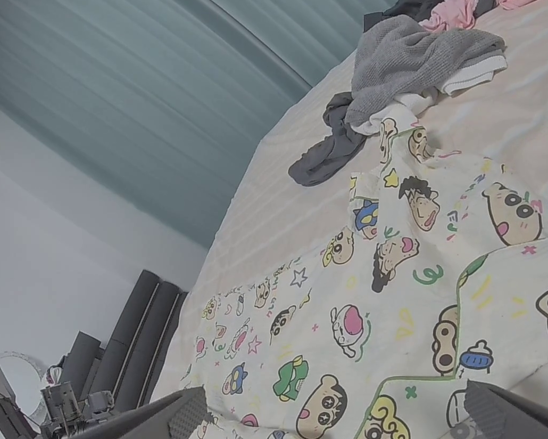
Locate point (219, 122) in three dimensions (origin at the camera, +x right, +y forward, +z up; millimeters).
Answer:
(-343, 1693, 598)

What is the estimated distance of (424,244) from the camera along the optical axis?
0.600 ft

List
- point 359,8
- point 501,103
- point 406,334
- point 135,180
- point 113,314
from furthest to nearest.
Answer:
point 135,180 → point 113,314 → point 359,8 → point 501,103 → point 406,334

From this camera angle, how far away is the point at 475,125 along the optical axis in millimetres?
219

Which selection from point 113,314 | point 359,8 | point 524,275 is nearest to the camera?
point 524,275

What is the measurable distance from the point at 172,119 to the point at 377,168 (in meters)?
1.71

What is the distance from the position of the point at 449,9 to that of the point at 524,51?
22.2cm

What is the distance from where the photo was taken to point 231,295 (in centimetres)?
47.0

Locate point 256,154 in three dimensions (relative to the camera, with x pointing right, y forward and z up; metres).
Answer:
(-0.086, 1.290, 0.300)

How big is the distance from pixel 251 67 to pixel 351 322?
1532 millimetres

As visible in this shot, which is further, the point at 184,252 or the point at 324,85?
the point at 184,252

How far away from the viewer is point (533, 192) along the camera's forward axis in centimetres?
12.3

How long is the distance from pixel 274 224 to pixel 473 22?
1.716 feet

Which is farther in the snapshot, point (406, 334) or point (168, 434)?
point (406, 334)

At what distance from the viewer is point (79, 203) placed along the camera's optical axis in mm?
1998

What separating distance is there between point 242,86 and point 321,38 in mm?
500

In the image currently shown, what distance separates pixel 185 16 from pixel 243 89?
0.52 meters

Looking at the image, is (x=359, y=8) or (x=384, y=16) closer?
(x=384, y=16)

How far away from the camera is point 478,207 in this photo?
0.489 feet

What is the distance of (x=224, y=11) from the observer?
4.112 feet

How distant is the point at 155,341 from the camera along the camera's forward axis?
72.50 inches

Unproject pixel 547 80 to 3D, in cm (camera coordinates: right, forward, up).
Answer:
(24.1, 16.3, 14.0)

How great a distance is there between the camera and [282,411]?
0.21 m
